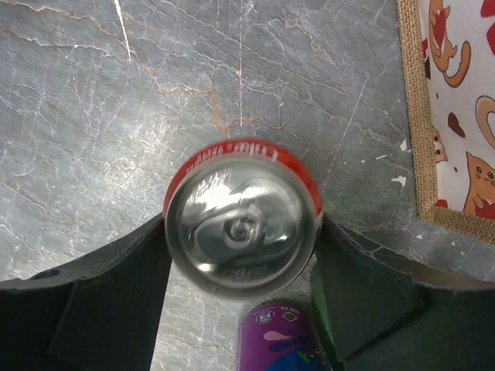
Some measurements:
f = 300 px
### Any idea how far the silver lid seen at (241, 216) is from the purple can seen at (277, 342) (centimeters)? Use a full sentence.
The straight-line distance between the silver lid seen at (241, 216) and the purple can seen at (277, 342) is 10.6 cm.

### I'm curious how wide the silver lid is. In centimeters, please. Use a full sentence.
From the image, the width of the silver lid is estimated at 6.2 cm.

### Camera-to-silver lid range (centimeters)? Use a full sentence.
From the viewpoint of this photo, the silver lid is 12.4 cm away.

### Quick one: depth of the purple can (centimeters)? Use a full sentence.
The distance from the camera to the purple can is 18.5 cm.

